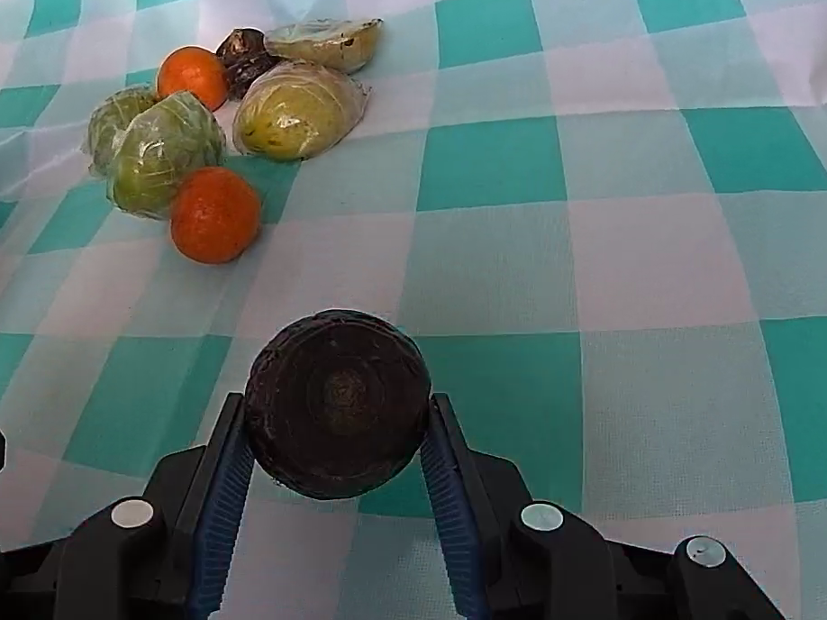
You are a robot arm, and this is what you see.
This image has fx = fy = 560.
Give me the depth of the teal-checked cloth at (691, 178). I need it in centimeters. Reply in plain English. From the lens, the teal-checked cloth at (691, 178) is about 17.1 centimeters away.
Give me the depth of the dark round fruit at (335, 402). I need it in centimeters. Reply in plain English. From the lens, the dark round fruit at (335, 402) is about 10.7 centimeters away.
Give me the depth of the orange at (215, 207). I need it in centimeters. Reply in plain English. From the lens, the orange at (215, 207) is about 20.0 centimeters away.
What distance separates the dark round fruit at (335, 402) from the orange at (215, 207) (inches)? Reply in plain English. The distance from the dark round fruit at (335, 402) to the orange at (215, 207) is 4.5 inches.
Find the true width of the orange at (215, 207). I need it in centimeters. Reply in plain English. The estimated width of the orange at (215, 207) is 3.5 centimeters.
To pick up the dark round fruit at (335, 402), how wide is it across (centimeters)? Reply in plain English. To grasp the dark round fruit at (335, 402), the gripper must open about 3.7 centimeters.
